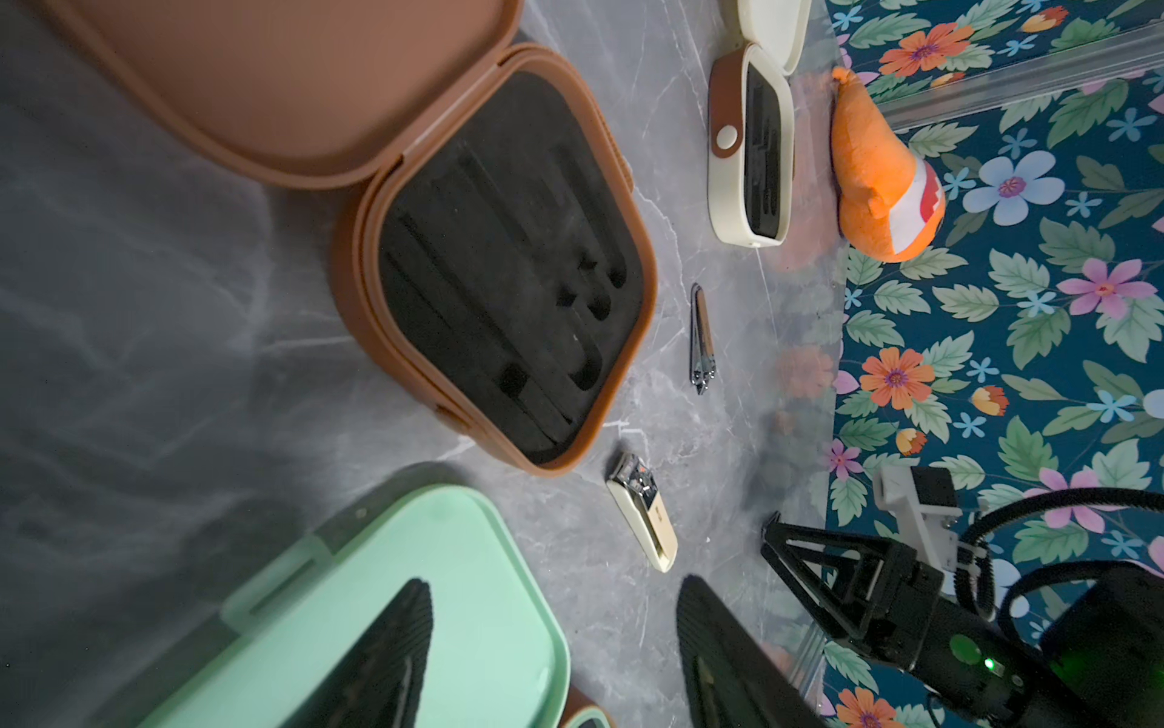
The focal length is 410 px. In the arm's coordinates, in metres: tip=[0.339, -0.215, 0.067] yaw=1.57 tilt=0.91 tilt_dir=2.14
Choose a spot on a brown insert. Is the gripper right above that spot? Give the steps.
Brown insert: pixel (504, 271)
Spot straight below the gripper: (446, 533)
Gap right in the picture ≈ 0.011 m
Gap up in the picture ≈ 0.077 m
Picture right, in the arm's axes = (cos(yaw), sin(yaw)) = (cos(1.57), sin(1.57)) = (0.001, 1.000)
Picture up, in the arm's axes = (-sin(yaw), cos(yaw)) = (-1.000, 0.001)
Move = gap right × picture right + gap up × picture up = 0.011 × (0.001, 1.000) + 0.077 × (-1.000, 0.001) = (-0.077, 0.011) m
Target = tip + move = (0.339, -0.215) + (-0.077, 0.011) = (0.262, -0.204) m
Length of the move = √((-0.077)² + 0.011²) = 0.078 m
Lined up (within 0.02 m)? 0.078 ≥ 0.02, so no
